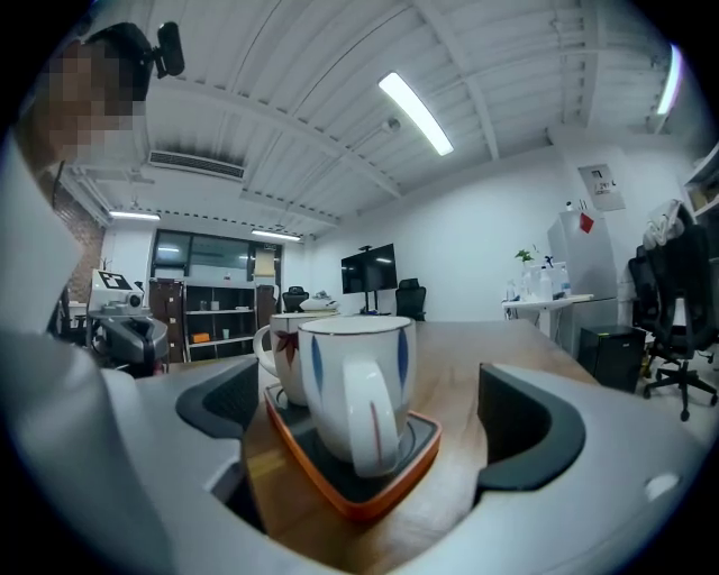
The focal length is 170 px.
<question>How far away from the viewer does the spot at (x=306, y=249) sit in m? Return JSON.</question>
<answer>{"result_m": 4.90}</answer>
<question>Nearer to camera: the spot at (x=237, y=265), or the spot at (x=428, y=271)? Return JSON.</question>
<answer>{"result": "spot at (x=428, y=271)"}</answer>
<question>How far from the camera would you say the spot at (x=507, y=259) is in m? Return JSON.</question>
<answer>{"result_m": 1.80}</answer>
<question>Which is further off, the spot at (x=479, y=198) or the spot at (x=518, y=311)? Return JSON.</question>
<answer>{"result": "spot at (x=479, y=198)"}</answer>
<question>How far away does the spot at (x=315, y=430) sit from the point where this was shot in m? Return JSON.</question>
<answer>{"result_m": 0.11}</answer>
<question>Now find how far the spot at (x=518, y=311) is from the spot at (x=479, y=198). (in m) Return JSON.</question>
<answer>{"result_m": 1.67}</answer>
